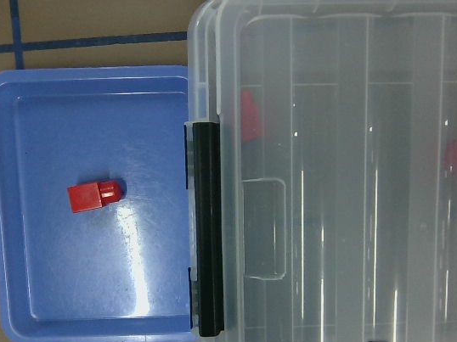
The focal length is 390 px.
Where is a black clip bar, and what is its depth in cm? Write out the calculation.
Position in the image: (205, 230)
Endpoints: (202, 122), (207, 336)
Size in pixels = sqrt((207 - 202)^2 + (336 - 122)^2) = 214 px
Physical size ≈ 17.5 cm
Depth = focal length * physical size / size in pixels = 390 * 17.5 / 214 = 31.9 cm
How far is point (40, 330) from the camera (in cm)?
48.6
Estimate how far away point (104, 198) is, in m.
0.464
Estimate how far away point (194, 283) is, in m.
0.336
